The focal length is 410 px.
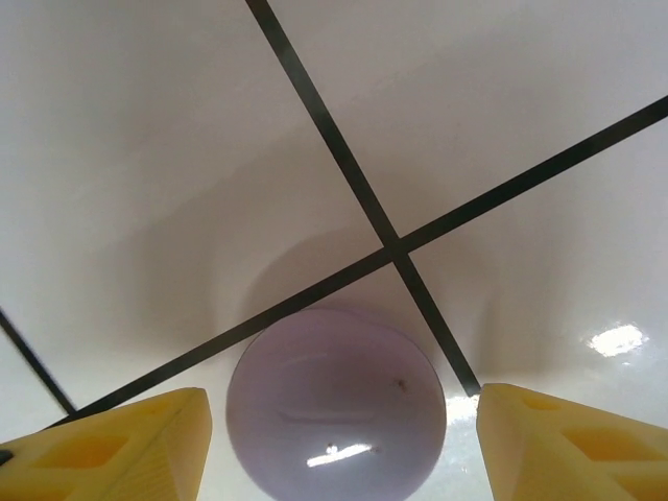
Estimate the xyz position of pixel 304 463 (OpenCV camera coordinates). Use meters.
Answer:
(-0.006, 0.044, 0.087)

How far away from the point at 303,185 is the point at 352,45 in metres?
0.031

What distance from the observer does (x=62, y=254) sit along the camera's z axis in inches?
4.04

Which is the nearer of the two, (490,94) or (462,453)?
(490,94)

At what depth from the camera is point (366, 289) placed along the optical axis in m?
0.098

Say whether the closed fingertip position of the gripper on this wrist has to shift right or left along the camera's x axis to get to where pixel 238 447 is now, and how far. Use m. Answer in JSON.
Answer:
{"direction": "left", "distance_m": 0.023}

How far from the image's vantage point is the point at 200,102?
91 mm

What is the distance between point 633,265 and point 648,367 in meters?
0.026

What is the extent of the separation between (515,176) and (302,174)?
47mm

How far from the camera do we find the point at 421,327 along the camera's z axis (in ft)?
0.326

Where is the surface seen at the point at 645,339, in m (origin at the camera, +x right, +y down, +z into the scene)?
(0.073, 0.020, 0.096)

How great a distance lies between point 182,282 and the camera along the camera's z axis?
0.334 feet

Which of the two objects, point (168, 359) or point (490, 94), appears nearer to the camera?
point (490, 94)

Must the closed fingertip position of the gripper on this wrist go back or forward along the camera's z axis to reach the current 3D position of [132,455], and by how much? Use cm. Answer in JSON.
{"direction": "back", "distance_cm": 3.0}

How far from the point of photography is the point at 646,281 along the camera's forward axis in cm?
9.2

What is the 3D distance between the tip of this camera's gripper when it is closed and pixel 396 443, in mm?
15

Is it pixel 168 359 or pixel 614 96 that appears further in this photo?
pixel 168 359

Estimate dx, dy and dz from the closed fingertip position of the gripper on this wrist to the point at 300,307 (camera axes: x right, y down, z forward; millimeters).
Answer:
(-10, -22, 8)

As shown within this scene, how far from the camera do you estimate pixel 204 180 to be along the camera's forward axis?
9.5 centimetres

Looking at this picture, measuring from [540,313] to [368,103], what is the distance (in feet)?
0.204

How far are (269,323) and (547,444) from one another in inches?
2.51

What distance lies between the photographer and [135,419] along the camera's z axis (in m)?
0.074

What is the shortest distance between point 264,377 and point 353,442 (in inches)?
0.88

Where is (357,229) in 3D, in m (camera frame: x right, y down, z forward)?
(0.005, -0.006, 0.095)

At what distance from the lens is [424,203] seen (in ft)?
0.303
